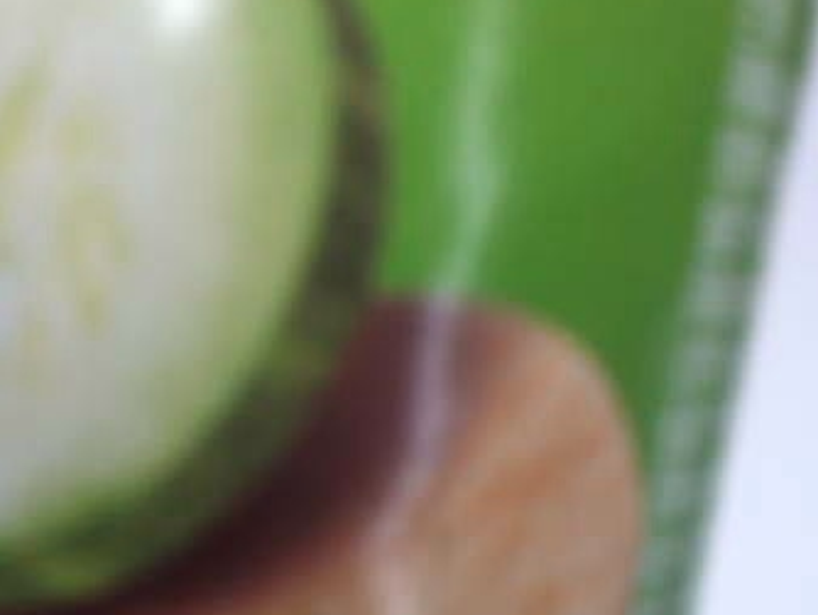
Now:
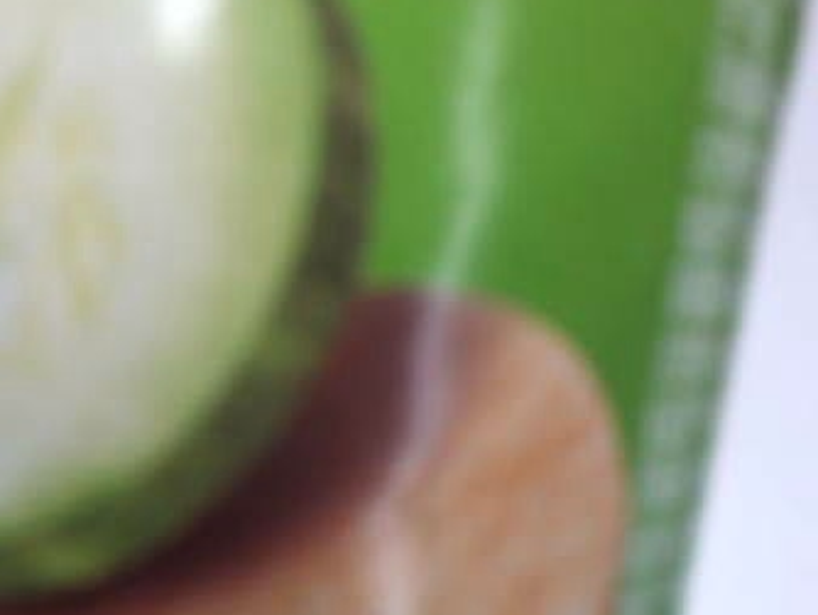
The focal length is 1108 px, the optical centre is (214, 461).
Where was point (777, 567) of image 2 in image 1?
out of view
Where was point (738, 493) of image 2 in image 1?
out of view
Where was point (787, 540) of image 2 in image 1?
out of view
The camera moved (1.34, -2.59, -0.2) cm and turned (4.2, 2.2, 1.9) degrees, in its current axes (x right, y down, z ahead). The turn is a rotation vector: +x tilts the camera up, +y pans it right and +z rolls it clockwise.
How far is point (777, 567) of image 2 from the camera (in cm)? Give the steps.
Match in image 1: out of view, so can't triangulate
Depth by eye ≈ 25.8 cm
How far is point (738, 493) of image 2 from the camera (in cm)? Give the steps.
Match in image 1: out of view, so can't triangulate
Depth by eye ≈ 26.0 cm
